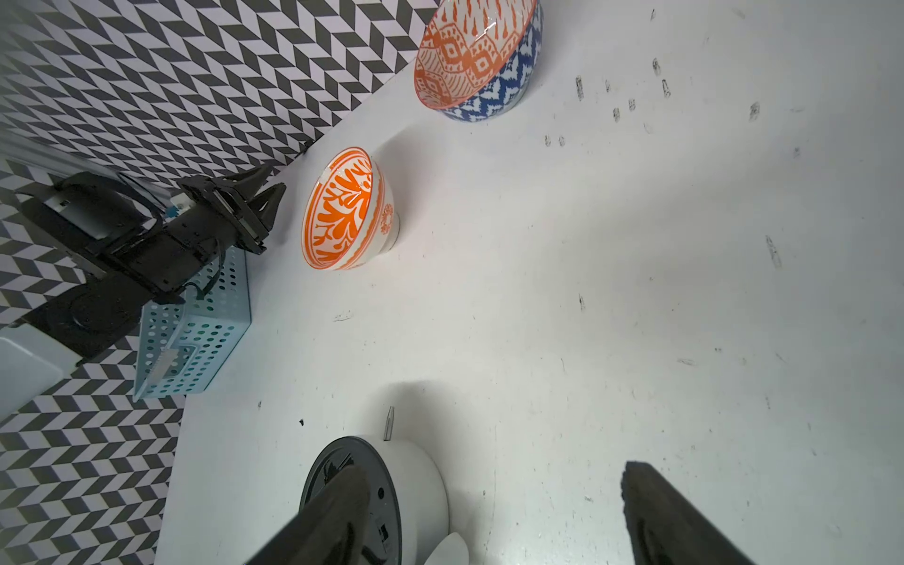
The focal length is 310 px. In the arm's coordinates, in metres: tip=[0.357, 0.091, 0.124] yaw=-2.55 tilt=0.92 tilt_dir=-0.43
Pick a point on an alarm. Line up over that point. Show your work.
Alarm: pixel (406, 489)
Spot straight below the gripper: (590, 438)
Gap right in the picture ≈ -0.104 m
Gap up in the picture ≈ -0.033 m
Picture right, in the arm's axes = (cos(yaw), sin(yaw)) = (cos(-2.55), sin(-2.55)) = (-0.830, -0.558)
Picture up, in the arm's axes = (-sin(yaw), cos(yaw)) = (0.558, -0.830)
Move = gap right × picture right + gap up × picture up = -0.104 × (-0.830, -0.558) + (-0.033) × (0.558, -0.830) = (0.068, 0.085) m
Goal = tip + move = (0.357, 0.091) + (0.068, 0.085) = (0.425, 0.176) m
Length of the move = √(0.068² + 0.085²) = 0.109 m
Lined up to begin with (within 0.02 m)? 0.109 ≥ 0.02, so no
